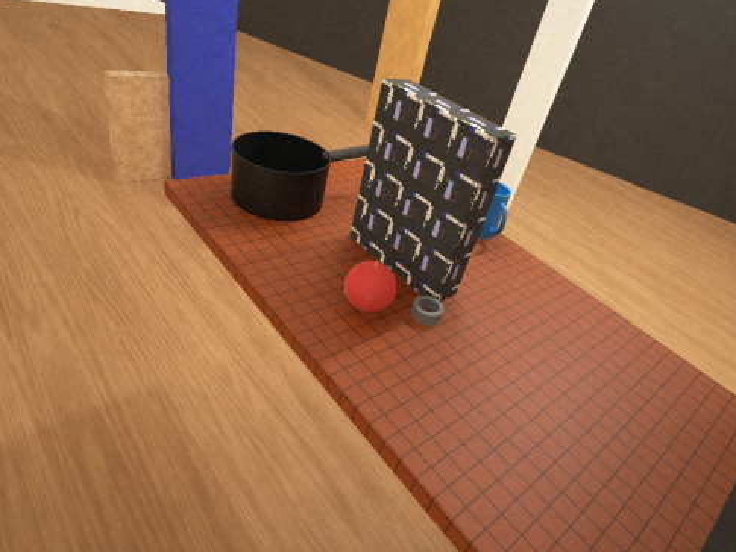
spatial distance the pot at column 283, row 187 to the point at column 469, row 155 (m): 0.335
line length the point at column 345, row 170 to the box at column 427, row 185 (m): 0.422
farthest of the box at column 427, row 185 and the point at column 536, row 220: point at column 536, row 220
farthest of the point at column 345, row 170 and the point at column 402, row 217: point at column 345, row 170
